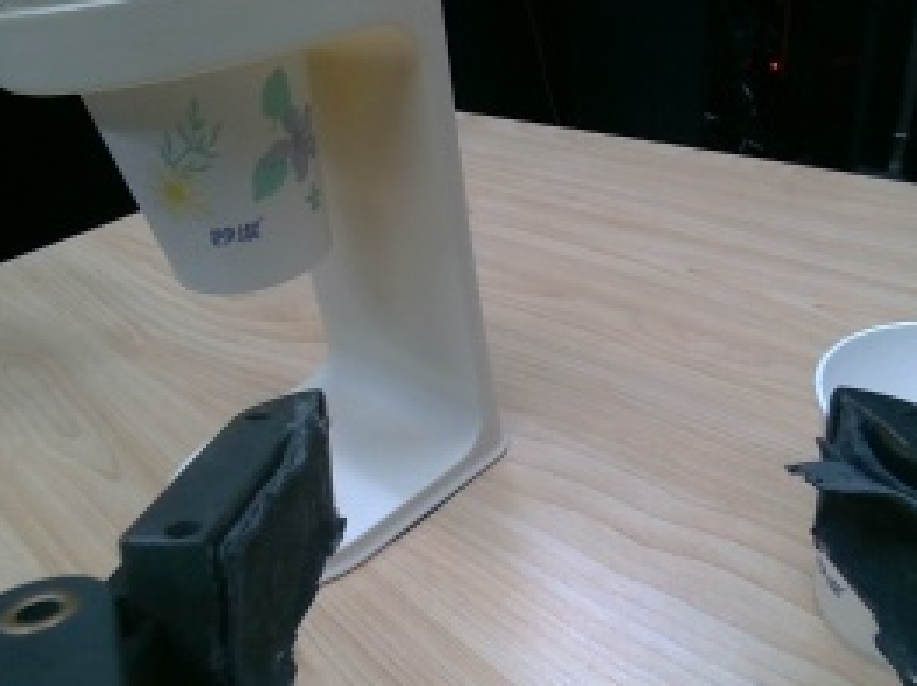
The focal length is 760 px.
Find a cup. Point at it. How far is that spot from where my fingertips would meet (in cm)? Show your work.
Where the fingertips would meet: pixel (569, 439), depth ≈ 11.2 cm
Cup: pixel (208, 134), depth ≈ 20.6 cm
Ahead = object depth − fingertip depth = 20.6 − 11.2 = 9.4 cm
Right of the fingertips ≈ -9.0 cm
Down from the fingertips ≈ -7.6 cm
Straight-line distance = √(ahead² + right² + down²) = √(9.4² + (-9.0)² + (-7.6)²) = 15.1 cm
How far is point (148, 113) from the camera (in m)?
0.197
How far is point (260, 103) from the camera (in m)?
0.209
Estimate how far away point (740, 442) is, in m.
0.305
